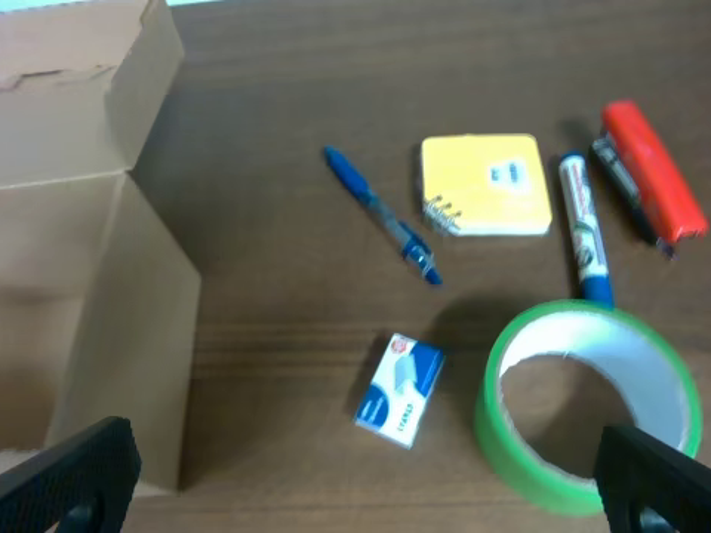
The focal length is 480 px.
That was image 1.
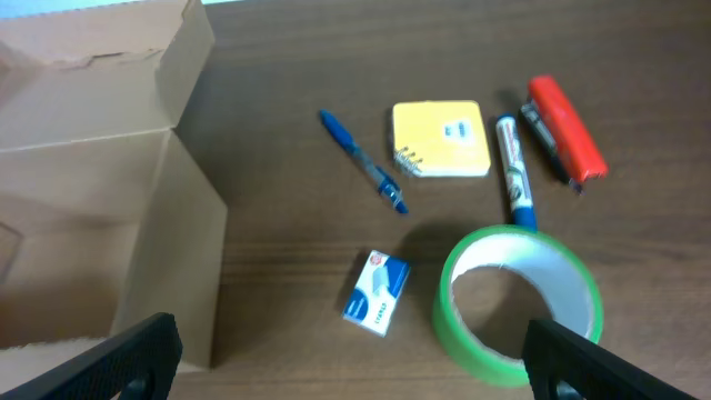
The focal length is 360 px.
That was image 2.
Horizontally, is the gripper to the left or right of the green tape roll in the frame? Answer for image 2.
left
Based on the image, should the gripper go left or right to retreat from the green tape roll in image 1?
left
